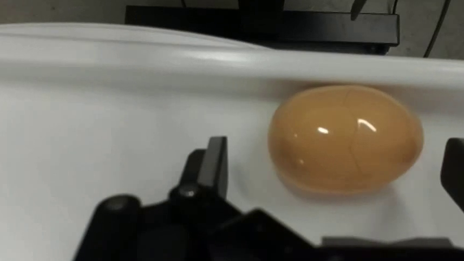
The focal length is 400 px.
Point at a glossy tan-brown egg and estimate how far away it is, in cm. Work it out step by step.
Location: (344, 139)
Edge pixels: (268, 140), (423, 140)
Size in pixels = 423 - 268 = 155 px
Physical size ~ 6.8 cm
Depth = focal length * physical size / size in pixels = 400 * 6.8 / 155 = 17.5 cm
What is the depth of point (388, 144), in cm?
16.8
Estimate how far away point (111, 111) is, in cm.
20.7
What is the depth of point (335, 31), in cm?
92.6
